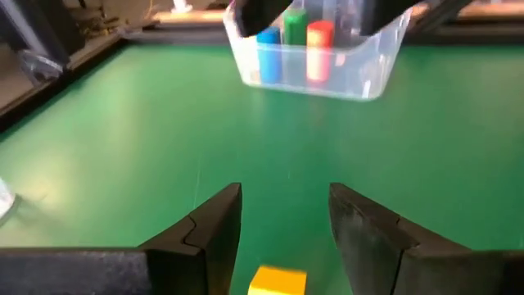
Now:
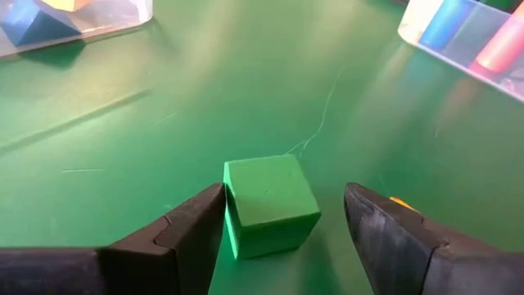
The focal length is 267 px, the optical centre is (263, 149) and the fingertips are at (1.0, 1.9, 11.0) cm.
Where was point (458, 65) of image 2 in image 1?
[298, 87]
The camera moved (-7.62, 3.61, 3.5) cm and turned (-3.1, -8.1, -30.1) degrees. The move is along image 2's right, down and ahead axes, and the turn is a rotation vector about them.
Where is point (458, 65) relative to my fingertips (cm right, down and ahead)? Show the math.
Match in image 1: (298, 87)
Lens distortion: small
With the camera's turn undone = (298, 87) rotated by (3.1, 8.1, 30.1) degrees = (368, 107)
Disparity in x = 368 − 458 = -90 px
Pixels from centre = 368 − 263 = 105 px
Depth = (focal length × move right − pixels from centre × move ahead) / disparity = (267 × (-7.62) − 105 × 3.5) / (-90) = (-2034.54 − 367.5) / (-90) = -2402.04 / (-90) = 26.7 cm
Right of the camera ≈ 19.8 cm
Down from the camera ≈ -8.6 cm
From the fingertips = (right, down, depth) − fingertips = (19.8, -8.6, 26.7) − (1.0, 1.9, 11.0) = (18.8, -10.5, 15.7) cm
Between the fingers? no
